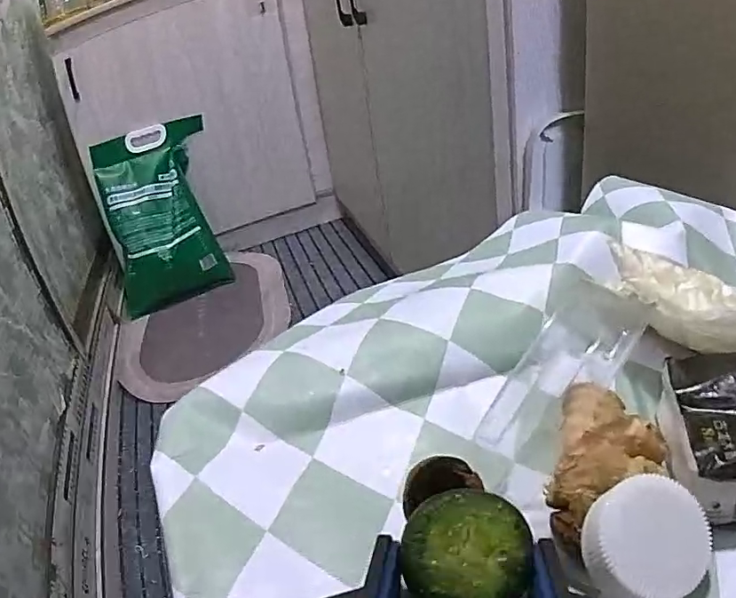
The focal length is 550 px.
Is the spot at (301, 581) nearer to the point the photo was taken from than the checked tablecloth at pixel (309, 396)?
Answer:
Yes
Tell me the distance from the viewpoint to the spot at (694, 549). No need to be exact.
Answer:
Roughly 9 cm
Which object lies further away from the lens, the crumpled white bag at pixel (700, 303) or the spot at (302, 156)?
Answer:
The spot at (302, 156)
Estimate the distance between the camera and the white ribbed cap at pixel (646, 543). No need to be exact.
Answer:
Roughly 10 cm
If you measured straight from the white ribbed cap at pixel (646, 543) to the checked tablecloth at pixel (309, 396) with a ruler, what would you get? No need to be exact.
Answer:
Roughly 11 cm
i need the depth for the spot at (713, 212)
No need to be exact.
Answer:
Roughly 23 cm
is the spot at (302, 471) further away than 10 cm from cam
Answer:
Yes
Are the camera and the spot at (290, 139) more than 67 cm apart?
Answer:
Yes
